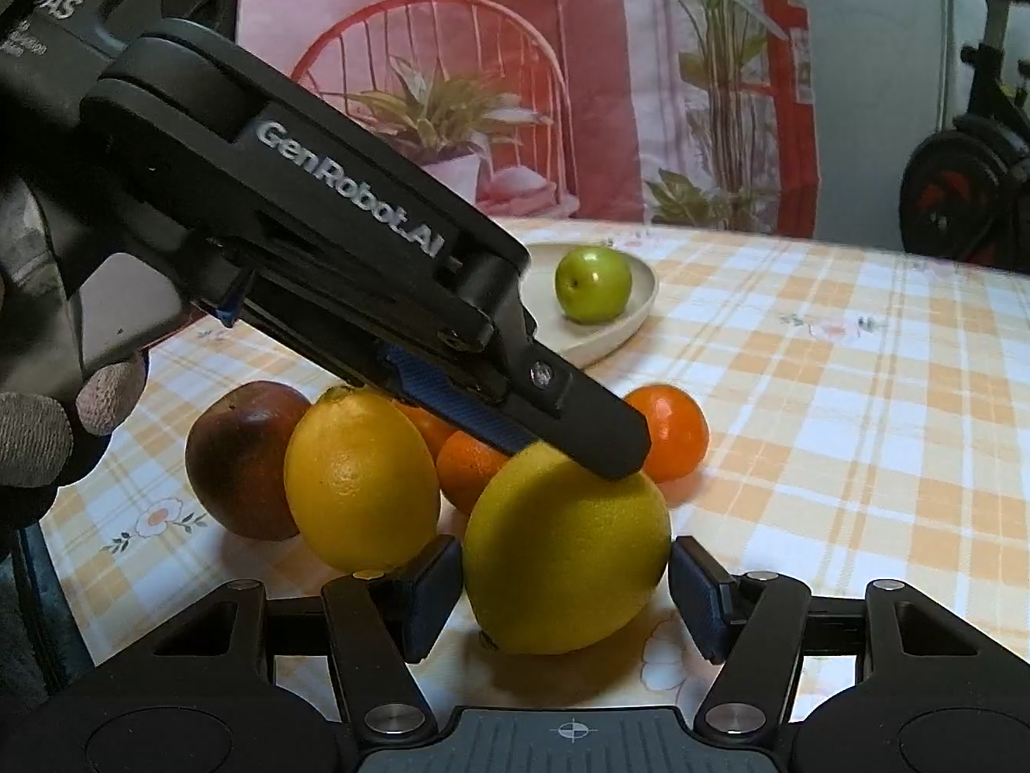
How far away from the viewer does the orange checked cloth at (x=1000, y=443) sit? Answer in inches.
8.1 inches
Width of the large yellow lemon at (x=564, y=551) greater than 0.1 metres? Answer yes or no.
no
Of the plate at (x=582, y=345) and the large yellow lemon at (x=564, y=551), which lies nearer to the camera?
the large yellow lemon
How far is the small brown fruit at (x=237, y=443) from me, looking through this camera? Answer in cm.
18.9 centimetres
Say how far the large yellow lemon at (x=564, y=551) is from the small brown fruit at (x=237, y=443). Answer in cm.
13.9 centimetres
